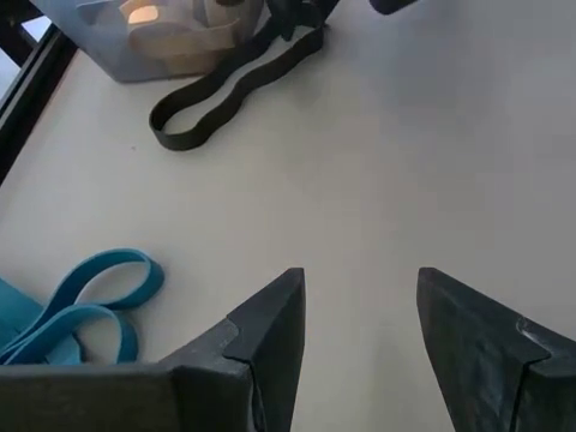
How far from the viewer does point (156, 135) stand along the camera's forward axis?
276 millimetres

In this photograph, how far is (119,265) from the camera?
0.238 metres

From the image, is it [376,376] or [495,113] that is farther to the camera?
[495,113]

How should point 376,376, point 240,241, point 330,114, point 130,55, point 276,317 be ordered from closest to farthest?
point 276,317
point 376,376
point 240,241
point 330,114
point 130,55

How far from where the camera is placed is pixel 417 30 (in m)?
0.273

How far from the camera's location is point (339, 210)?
0.701 ft

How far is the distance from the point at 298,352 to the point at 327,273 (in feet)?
0.348

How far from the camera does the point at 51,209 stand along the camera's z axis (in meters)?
0.280

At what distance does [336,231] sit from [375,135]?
6.9 centimetres

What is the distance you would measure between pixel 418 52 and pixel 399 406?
224 mm

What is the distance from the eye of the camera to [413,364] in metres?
0.162

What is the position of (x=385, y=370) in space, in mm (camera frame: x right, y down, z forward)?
(43, 67, 165)

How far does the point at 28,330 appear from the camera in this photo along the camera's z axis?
21.4 centimetres

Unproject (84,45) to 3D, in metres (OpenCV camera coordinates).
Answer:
(-0.150, -0.127, 0.304)

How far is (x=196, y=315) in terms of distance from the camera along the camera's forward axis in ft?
0.675

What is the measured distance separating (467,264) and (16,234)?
284 mm

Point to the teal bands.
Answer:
[59,305]

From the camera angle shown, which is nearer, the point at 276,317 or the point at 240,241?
the point at 276,317
